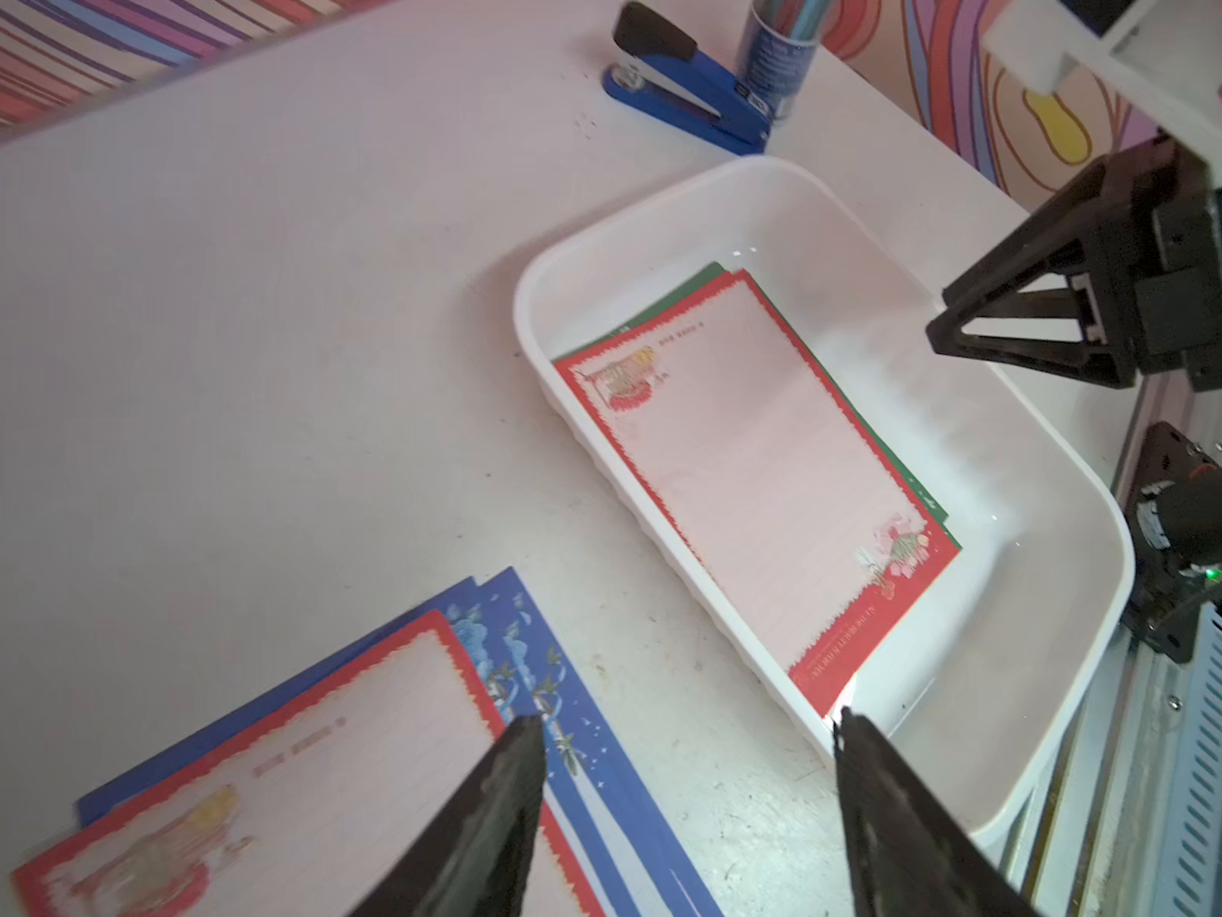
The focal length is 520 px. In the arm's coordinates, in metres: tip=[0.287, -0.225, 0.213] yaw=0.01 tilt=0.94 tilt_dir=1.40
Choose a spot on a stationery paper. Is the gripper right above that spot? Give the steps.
Stationery paper: at (809, 524)
Spot straight below the gripper: (593, 728)
Error right in the picture: about 0.131 m
Error up in the picture: about 0.113 m
Picture right, in the arm's axes = (cos(yaw), sin(yaw)) = (cos(0.01), sin(0.01)) = (1.000, 0.010)
Picture up, in the arm's axes = (-sin(yaw), cos(yaw)) = (-0.010, 1.000)
Move = error right * picture right + error up * picture up = 0.131 * (1.000, 0.010) + 0.113 * (-0.010, 1.000) = (0.130, 0.114) m
Goal = tip + move = (0.287, -0.225) + (0.130, 0.114) = (0.417, -0.111) m
Length of the move = sqrt(0.130^2 + 0.114^2) = 0.173 m
Lined up (within 0.02 m)? 0.173 >= 0.02, so no
